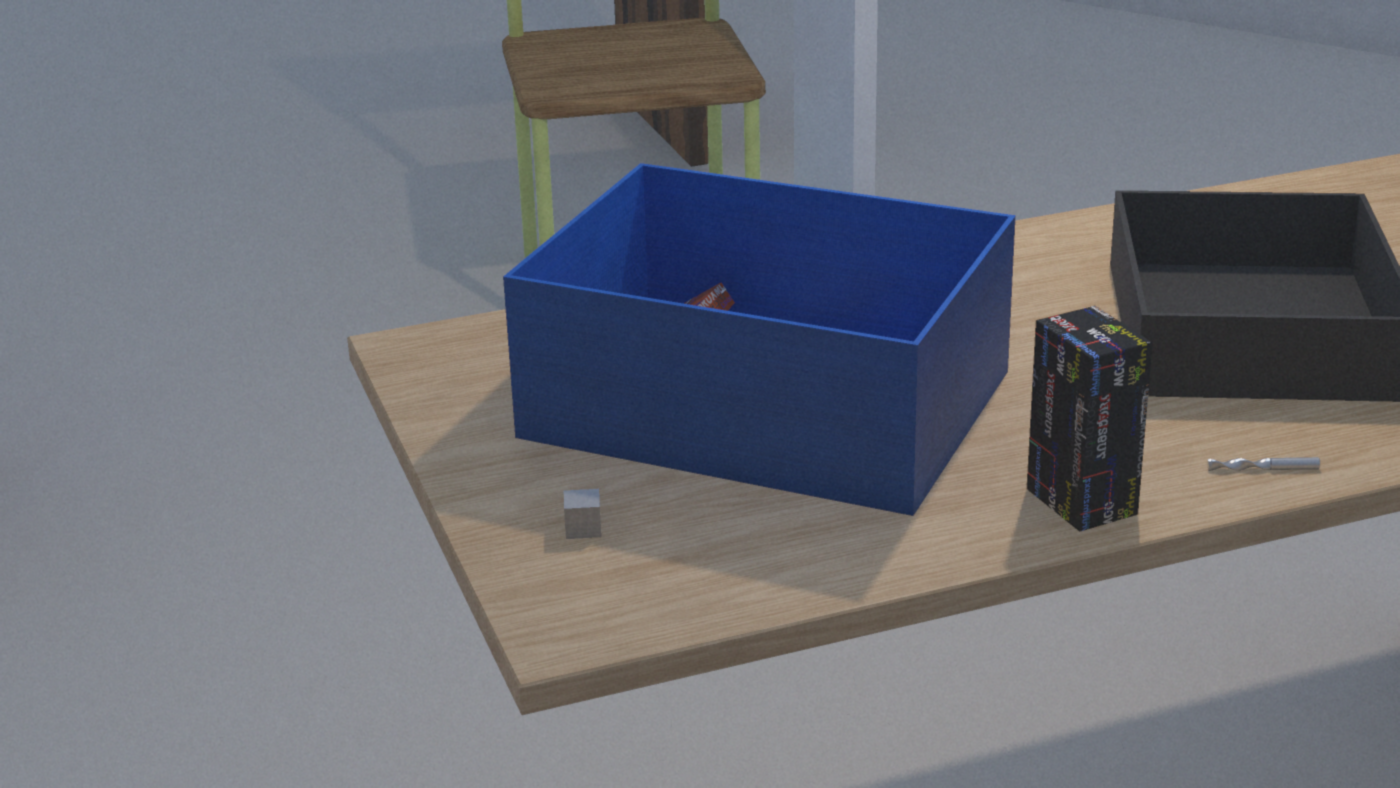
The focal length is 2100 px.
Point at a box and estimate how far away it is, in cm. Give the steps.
Position in the image: (1088, 417)
Edge pixels: (1083, 530), (1095, 306)
Apparent size = √((1095 - 1083)² + (530 - 306)²) = 224 px
True size ≈ 19.6 cm
Distance = focal length × true size / apparent size = 2100 × 19.6 / 224 = 183.8 cm
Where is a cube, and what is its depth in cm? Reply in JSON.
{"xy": [582, 513], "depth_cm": 183.7}
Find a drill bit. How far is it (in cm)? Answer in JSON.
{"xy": [1268, 464], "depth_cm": 192.0}
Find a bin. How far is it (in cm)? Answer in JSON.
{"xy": [1259, 276], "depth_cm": 228.7}
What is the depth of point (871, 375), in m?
1.821
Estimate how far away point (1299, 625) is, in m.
3.001
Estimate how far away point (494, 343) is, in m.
2.196
